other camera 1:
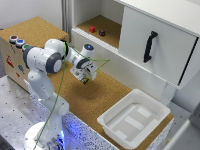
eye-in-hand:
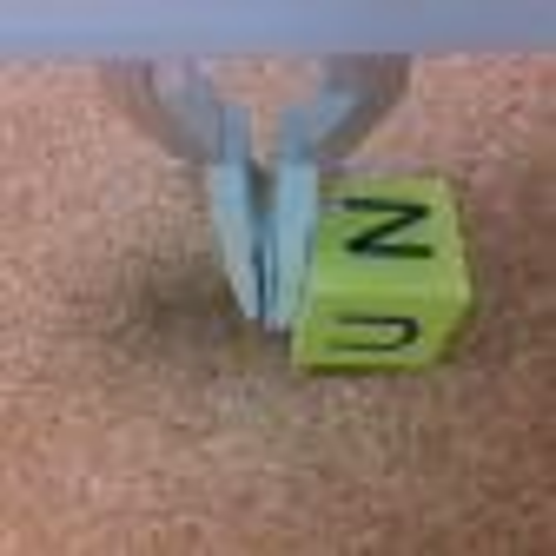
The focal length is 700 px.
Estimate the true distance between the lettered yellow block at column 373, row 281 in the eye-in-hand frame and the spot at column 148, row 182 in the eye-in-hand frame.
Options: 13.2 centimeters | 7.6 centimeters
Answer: 7.6 centimeters
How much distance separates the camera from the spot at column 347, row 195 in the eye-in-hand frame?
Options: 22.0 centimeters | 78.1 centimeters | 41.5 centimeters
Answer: 22.0 centimeters
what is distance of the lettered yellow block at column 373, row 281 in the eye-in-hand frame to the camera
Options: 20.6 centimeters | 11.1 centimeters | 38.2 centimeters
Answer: 20.6 centimeters
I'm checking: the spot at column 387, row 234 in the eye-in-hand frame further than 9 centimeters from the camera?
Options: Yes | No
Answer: Yes
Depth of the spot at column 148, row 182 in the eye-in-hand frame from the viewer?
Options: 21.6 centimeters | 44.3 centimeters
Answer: 21.6 centimeters
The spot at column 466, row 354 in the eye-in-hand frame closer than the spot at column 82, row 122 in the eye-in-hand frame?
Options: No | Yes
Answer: Yes
